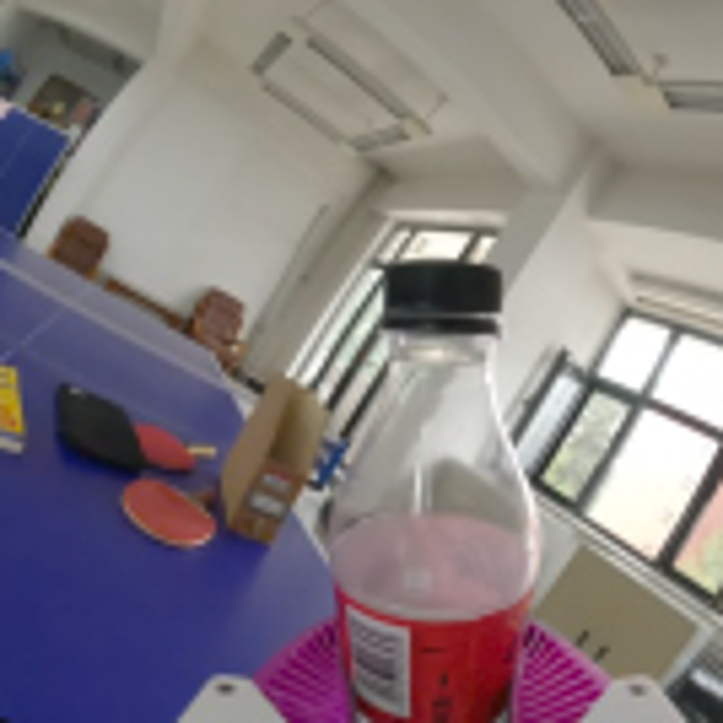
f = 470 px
- How far is it from point (191, 666) over to point (704, 434), in m? Answer in JSON.
- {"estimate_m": 3.80}
- Has point (191, 666) got more than 0.8 meters of space between it and the camera? Answer in JSON.
- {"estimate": false}
- When you look at this photo, can you tell me which of the two, point (213, 326) or point (671, 315), is positioned farther away from the camera that took it? Answer in JSON.
- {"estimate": "point (213, 326)"}
- Tell me if point (704, 434) is beyond 1.5 meters from the camera. Answer in JSON.
- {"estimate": true}
- Guess how far point (175, 450) is from the lens. Report lengths in m. Answer in JSON.
- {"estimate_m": 0.90}
- Tell me the distance between the camera and point (526, 261). Report lengths in m. Answer in JSON.
- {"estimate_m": 3.16}
- Estimate depth: point (542, 191). Report lengths in m. Answer in JSON.
- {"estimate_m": 3.38}
- What's the spatial distance between point (526, 261) and point (175, 450), in m? Answer in JSON.
- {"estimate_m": 2.87}
